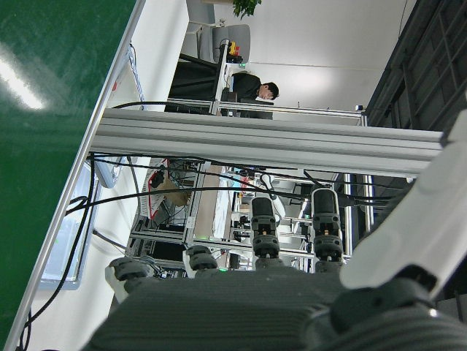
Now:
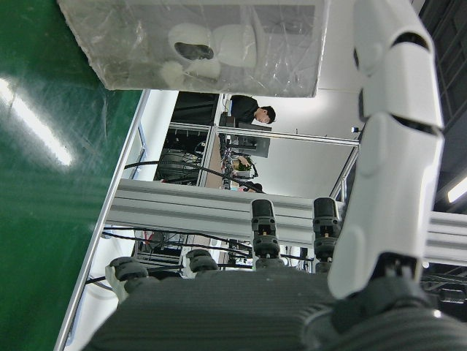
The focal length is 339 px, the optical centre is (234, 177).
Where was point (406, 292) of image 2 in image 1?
on the gripper
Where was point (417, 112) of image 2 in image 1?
out of view
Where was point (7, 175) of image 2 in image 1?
out of view
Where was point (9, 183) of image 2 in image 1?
out of view
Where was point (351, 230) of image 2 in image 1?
on the gripper
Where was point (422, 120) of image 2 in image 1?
out of view
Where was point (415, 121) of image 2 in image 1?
out of view
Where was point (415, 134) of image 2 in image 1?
out of view
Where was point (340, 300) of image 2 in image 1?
on the gripper
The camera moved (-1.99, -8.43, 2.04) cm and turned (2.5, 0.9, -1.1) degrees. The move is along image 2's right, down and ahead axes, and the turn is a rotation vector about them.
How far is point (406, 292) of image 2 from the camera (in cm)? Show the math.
In image 1: it moves with the camera, so can't triangulate
Depth by eye ~ 7.6 cm
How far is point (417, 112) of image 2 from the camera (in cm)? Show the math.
In image 1: out of view, so can't triangulate
Depth by eye ~ 8.4 cm
